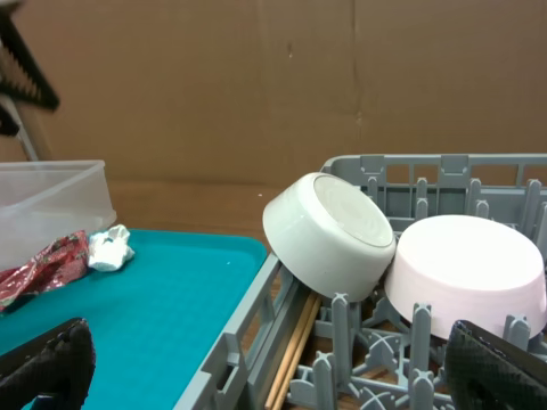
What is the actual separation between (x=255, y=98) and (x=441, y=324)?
48.1cm

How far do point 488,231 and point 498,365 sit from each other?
0.247 metres

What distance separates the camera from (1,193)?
68.4cm

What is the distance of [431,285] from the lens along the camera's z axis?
0.836 ft

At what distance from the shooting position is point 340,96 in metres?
0.573

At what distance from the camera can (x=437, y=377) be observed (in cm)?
26.4

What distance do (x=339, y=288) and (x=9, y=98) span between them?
0.293 m

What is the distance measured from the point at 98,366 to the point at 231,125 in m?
0.452

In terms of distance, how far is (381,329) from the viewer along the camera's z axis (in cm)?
32.5

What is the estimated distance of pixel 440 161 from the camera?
0.436 meters

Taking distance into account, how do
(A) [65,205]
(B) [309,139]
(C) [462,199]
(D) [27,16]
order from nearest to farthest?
(C) [462,199], (A) [65,205], (B) [309,139], (D) [27,16]

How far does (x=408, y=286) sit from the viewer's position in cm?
26.8

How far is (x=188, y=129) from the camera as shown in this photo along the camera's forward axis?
2.331 ft

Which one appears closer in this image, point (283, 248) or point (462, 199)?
point (283, 248)

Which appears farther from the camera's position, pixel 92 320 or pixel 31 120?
pixel 31 120

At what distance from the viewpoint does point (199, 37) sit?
61.8cm

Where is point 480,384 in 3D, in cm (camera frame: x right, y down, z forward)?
(4.5, 3.9, 8.1)

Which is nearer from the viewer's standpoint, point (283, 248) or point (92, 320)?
point (283, 248)

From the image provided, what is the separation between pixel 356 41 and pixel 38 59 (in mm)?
695

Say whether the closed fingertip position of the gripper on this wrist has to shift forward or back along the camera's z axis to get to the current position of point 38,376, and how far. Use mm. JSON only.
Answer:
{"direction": "back", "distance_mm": 22}

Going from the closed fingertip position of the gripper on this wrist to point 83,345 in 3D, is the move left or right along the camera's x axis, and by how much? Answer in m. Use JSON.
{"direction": "left", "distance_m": 0.045}

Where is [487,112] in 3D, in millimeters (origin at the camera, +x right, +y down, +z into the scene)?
(293, -128, 508)

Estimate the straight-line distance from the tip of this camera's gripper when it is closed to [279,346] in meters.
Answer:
0.195

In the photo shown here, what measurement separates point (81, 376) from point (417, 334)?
0.202 m

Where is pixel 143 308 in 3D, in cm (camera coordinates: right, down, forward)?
(-14.4, 11.4, 40.5)

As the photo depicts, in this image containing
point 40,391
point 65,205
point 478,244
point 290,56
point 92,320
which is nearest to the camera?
point 40,391

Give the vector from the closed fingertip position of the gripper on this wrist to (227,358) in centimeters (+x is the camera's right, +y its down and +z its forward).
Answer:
(-2.6, 5.6, 12.2)
